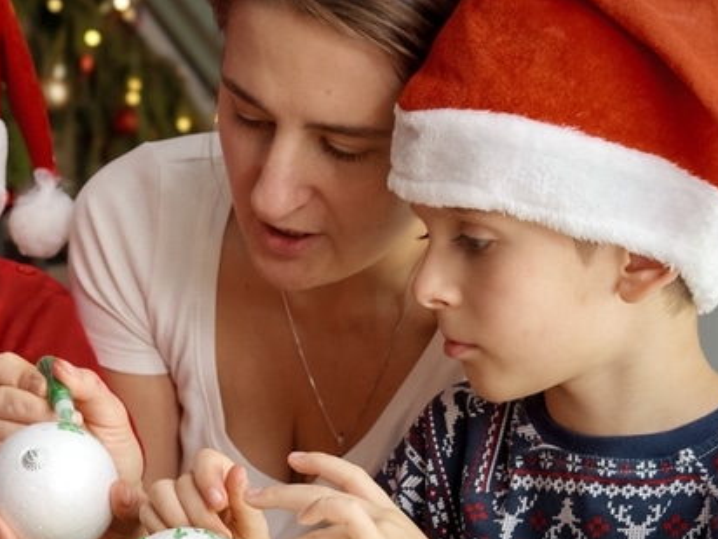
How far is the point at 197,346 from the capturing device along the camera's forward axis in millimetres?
1783

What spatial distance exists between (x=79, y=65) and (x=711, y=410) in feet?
7.00

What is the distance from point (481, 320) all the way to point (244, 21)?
378 millimetres

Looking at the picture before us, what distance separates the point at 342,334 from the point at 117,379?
0.83 feet

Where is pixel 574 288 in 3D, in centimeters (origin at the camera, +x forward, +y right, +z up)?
(131, 17, -2)

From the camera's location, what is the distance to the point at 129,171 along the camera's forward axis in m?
1.89

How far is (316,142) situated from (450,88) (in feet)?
0.70

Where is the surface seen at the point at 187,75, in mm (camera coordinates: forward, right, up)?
(3795, -396, 447)

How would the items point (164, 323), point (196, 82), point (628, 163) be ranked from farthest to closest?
point (196, 82)
point (164, 323)
point (628, 163)

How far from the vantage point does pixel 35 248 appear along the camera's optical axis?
1794 mm

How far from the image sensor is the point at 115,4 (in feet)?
10.4

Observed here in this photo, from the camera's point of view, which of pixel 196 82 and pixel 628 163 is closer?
pixel 628 163

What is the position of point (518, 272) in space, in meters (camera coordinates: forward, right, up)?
(1.29, 0.12, 0.00)

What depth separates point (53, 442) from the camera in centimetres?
126

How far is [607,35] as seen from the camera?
125 centimetres

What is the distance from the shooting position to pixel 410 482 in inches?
58.5

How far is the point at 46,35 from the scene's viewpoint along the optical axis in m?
3.28

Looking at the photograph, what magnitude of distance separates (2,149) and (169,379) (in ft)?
1.03

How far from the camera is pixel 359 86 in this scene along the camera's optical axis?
144cm

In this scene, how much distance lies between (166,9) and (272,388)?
148 cm

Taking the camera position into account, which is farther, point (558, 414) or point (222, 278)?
point (222, 278)

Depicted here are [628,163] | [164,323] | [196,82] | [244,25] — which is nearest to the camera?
[628,163]

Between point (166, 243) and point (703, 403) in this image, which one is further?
point (166, 243)
